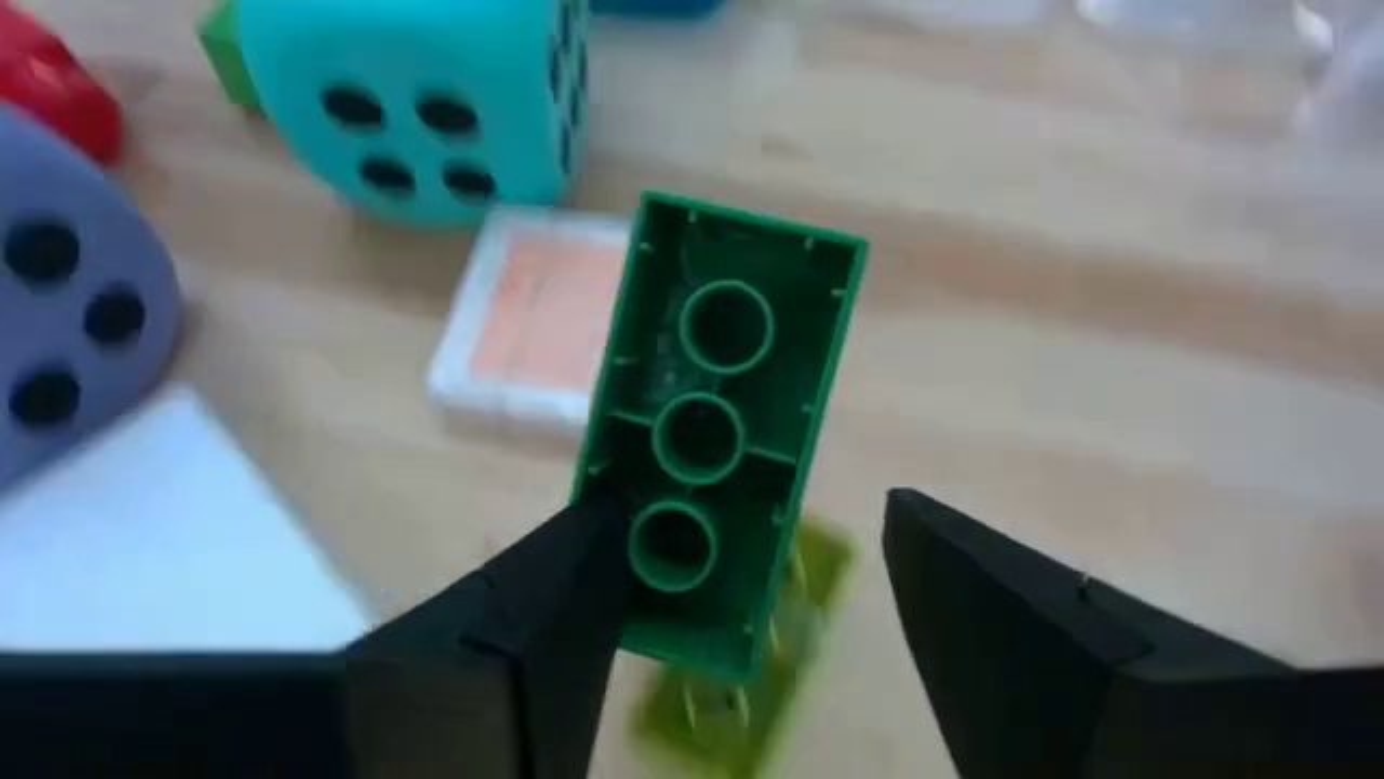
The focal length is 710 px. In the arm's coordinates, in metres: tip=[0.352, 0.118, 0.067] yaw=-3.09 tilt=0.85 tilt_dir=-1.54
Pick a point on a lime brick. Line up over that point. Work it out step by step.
Lime brick: at (736, 704)
Going straight down, the gripper lands at: (764, 512)
Offset right in the picture: about 0.000 m
Offset up in the picture: about -0.022 m
Picture right, in the arm's axes = (cos(yaw), sin(yaw)) = (cos(-3.09), sin(-3.09)) = (-0.999, -0.052)
Picture up, in the arm's axes = (-sin(yaw), cos(yaw)) = (0.052, -0.999)
Move = offset right * picture right + offset up * picture up = 0.000 * (-0.999, -0.052) + (-0.022) * (0.052, -0.999) = (-0.001, 0.022) m
Goal = tip + move = (0.352, 0.118) + (-0.001, 0.022) = (0.351, 0.140) m
Distance to move = sqrt((-0.001)^2 + 0.022^2) = 0.022 m
Lined up already (within 0.02 m)? 0.022 >= 0.02, so no
